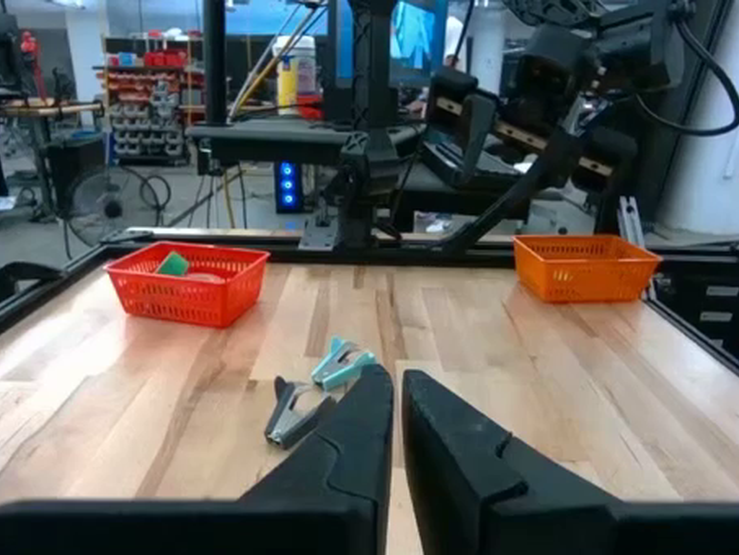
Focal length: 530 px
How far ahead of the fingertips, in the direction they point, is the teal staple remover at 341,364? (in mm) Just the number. 331
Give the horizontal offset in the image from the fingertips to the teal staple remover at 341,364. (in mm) left by 18
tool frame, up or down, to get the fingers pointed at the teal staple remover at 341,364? down
